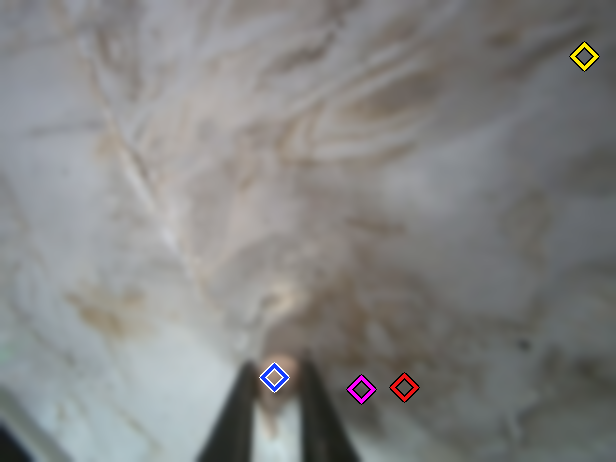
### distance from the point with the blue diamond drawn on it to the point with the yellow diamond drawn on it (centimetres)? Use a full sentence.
The distance from the point with the blue diamond drawn on it to the point with the yellow diamond drawn on it is 12 cm.

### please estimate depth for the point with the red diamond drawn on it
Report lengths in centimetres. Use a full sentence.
From the look of it, the point with the red diamond drawn on it is 9 cm from the camera.

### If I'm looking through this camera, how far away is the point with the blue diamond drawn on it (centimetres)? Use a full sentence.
The estimated depth of the point with the blue diamond drawn on it from the camera is 9 cm.

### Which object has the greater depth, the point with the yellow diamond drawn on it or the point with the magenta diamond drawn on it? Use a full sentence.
Between the point with the yellow diamond drawn on it and the point with the magenta diamond drawn on it, the one lying at greater depth is the point with the magenta diamond drawn on it.

